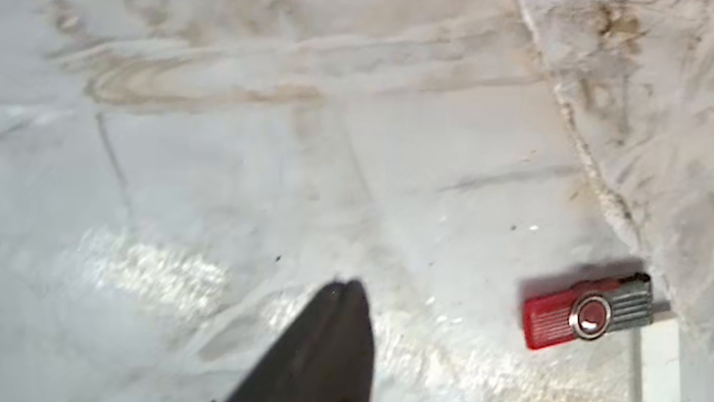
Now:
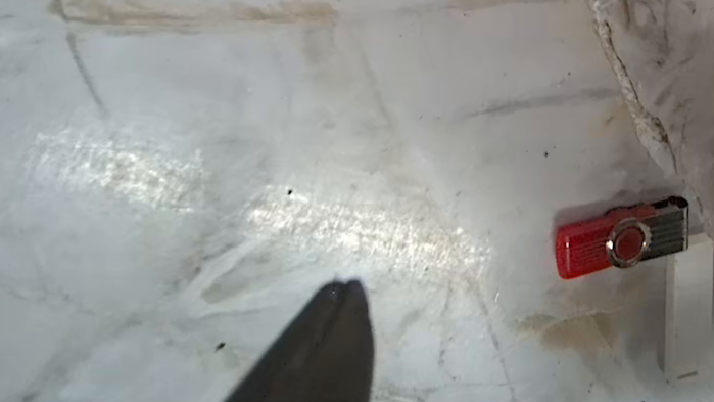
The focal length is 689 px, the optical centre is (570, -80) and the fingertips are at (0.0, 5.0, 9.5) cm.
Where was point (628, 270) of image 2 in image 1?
[595, 345]
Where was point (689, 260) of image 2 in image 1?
[656, 337]
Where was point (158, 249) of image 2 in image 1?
[162, 308]
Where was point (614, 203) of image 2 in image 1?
[579, 276]
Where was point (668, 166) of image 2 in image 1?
[632, 242]
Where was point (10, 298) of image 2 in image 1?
[34, 349]
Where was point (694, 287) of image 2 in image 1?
[661, 366]
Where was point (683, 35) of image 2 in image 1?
[642, 116]
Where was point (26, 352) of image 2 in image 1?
[43, 401]
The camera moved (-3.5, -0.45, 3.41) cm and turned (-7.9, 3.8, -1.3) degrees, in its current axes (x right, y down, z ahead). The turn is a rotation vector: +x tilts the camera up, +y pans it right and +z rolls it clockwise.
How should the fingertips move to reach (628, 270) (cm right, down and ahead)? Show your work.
Same point in image 1: (595, 345)
Lens distortion: small
Without the rotation = (595, 345) rotated by (7.9, -3.8, 1.3) degrees = (541, 223)
Shift in x = 541 − 628 = -87 px
Pixels from centre = 541 − 570 = -29 px
Depth = (focal length × move right − pixels from centre × move ahead) ÷ shift = (689 × (-3.5) − (-29) × 3.41) ÷ (-87) = (-2411.5 − (-98.89)) ÷ (-87) = -2312.61 ÷ (-87) = 26.6 cm
Right of the camera ≈ 2.3 cm
Down from the camera ≈ 12.6 cm
Offset = (right, down, depth) − fingertips = (2.3, 12.6, 26.6) − (0.0, 5.0, 9.5) = (2.3, 7.6, 17.1) cm
Would the fingertips close on that exact spot? no
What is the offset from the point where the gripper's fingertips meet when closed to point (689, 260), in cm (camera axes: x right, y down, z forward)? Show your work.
Same point in image 1: (656, 337)
Lens distortion: small
Without the rotation = (656, 337) rotated by (7.9, -3.8, 1.3) degrees = (598, 216)
Shift in x = 598 − 689 = -91 px
Pixels from centre = 598 − 570 = 28 px
Depth = (focal length × move right − pixels from centre × move ahead) ÷ shift = (689 × (-3.5) − 28 × 3.41) ÷ (-91) = (-2411.5 − 95.48) ÷ (-91) = -2506.98 ÷ (-91) = 27.5 cm
Right of the camera ≈ 4.8 cm
Down from the camera ≈ 12.7 cm
Offset = (right, down, depth) − fingertips = (4.8, 12.7, 27.5) − (0.0, 5.0, 9.5) = (4.8, 7.7, 18.0) cm
Would the fingertips close on that exact spot? no
